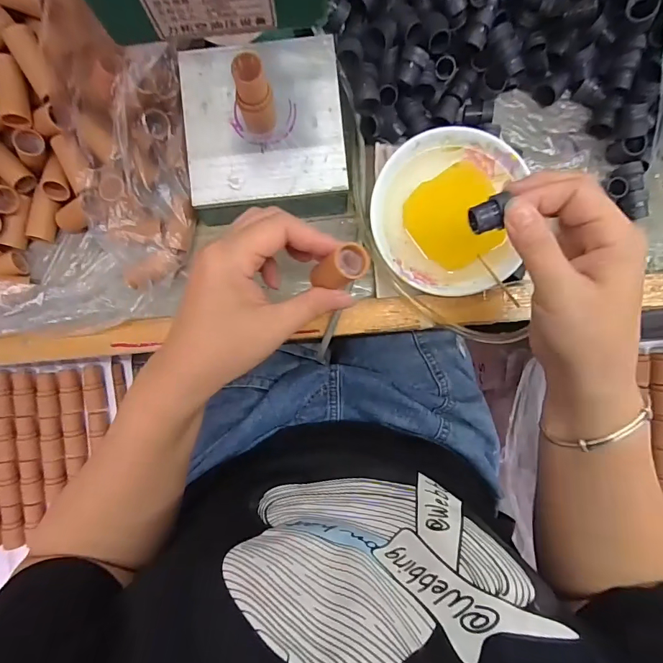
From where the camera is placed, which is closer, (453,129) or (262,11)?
(262,11)

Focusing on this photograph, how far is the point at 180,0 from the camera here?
0.517 feet

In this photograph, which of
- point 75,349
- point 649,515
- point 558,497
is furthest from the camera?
point 75,349

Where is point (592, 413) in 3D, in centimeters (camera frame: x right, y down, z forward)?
(15.6, 4.9, 24.8)

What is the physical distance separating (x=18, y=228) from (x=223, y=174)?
0.189 m

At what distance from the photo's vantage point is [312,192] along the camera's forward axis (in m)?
0.318

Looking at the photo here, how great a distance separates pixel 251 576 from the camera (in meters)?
0.208

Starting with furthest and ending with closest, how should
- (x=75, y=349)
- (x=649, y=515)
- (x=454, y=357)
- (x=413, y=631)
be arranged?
(x=454, y=357) → (x=75, y=349) → (x=649, y=515) → (x=413, y=631)

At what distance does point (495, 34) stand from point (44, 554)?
51.7 centimetres

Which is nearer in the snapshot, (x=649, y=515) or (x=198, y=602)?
(x=198, y=602)

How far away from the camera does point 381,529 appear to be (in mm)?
263

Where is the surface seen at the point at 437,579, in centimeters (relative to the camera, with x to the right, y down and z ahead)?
(5.7, 13.5, 21.9)

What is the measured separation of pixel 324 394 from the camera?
1.428 ft

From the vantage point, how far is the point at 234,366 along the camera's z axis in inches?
9.72

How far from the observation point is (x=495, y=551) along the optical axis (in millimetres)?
232

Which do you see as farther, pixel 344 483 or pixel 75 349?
pixel 75 349

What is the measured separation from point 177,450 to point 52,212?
23.5 centimetres

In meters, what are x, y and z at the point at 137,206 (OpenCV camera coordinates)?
(-0.152, -0.097, 0.319)

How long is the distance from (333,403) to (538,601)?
0.896 ft

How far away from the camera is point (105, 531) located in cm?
26.9

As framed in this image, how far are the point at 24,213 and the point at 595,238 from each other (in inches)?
16.64

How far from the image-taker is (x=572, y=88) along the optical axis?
0.367 m

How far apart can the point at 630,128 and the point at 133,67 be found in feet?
1.278
